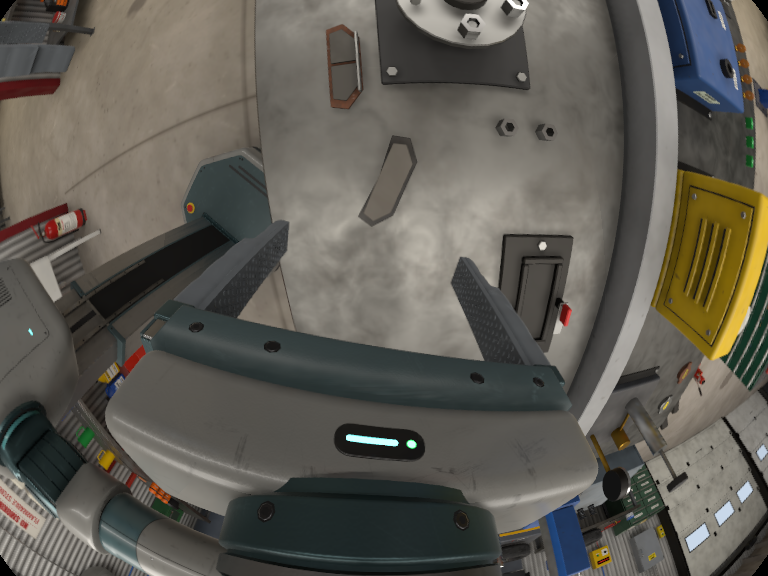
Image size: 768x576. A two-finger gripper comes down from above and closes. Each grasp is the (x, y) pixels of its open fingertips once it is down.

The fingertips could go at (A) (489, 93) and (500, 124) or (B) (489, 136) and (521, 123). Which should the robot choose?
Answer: B

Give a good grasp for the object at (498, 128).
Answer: [[498, 112], [509, 143]]

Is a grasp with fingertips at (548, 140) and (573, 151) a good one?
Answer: No

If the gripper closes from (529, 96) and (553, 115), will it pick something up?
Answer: No

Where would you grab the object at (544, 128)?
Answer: [[540, 117], [546, 147]]

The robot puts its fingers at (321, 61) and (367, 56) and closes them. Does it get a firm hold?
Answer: Yes

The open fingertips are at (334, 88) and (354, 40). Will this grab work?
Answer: No

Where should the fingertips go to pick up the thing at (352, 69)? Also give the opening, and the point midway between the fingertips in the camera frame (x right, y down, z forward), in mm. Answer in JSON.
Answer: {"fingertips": [[316, 69], [373, 59]], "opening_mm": 76, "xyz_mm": [-51, -291, 283]}

